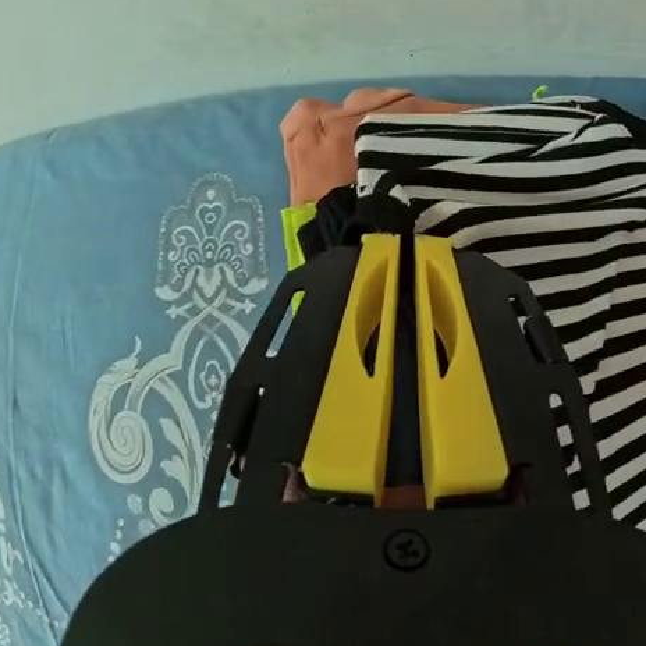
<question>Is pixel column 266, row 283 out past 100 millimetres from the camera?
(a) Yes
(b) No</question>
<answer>a</answer>
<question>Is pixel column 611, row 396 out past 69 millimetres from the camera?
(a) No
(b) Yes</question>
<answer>b</answer>
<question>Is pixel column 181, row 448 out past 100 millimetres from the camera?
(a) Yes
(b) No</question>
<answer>a</answer>
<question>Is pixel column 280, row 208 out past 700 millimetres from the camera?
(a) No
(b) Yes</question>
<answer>a</answer>
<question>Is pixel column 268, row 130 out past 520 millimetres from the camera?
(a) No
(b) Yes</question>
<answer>a</answer>
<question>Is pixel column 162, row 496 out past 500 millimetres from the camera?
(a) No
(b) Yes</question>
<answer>a</answer>
